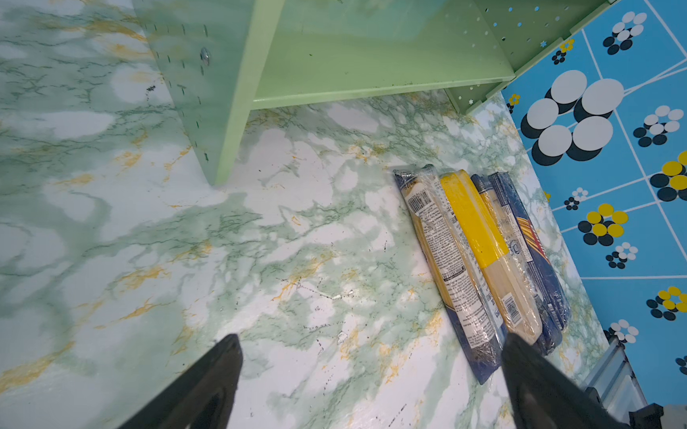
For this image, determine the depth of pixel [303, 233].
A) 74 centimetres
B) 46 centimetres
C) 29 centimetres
C)
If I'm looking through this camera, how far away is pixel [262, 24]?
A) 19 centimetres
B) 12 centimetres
B)
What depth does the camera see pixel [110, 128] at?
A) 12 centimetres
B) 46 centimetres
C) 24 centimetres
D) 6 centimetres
C)
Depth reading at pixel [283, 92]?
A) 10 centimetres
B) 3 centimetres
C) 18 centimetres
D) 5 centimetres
C)
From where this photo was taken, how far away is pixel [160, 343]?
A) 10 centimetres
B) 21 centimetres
B)
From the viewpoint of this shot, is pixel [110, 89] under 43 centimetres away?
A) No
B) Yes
B)
